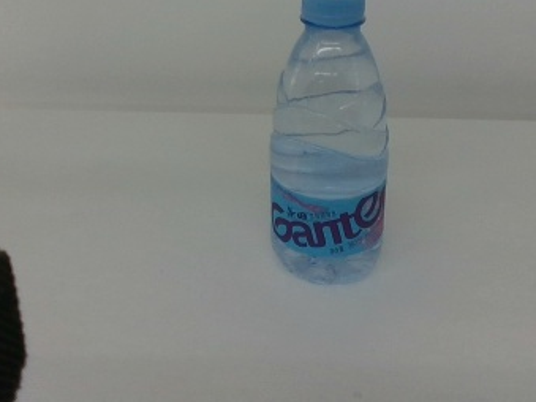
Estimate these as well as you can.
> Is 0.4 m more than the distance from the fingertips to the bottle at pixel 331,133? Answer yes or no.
yes
